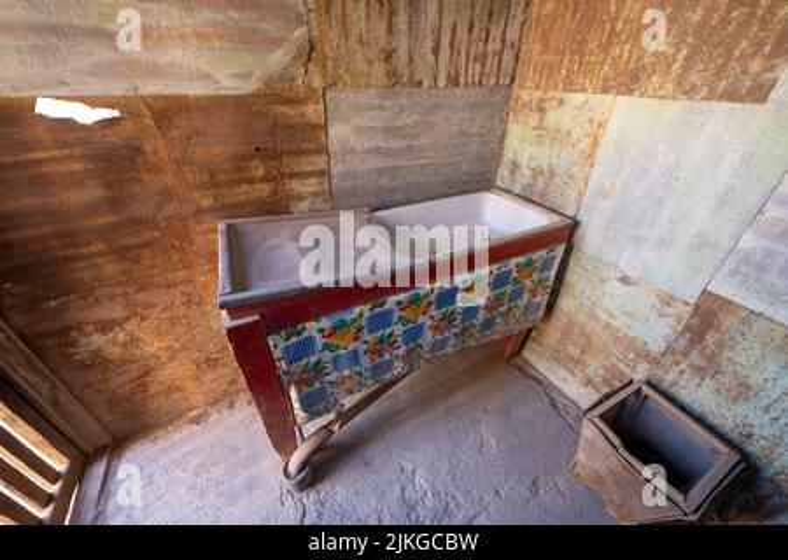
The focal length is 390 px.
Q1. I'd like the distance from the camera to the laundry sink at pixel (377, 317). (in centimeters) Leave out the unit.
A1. 110.6

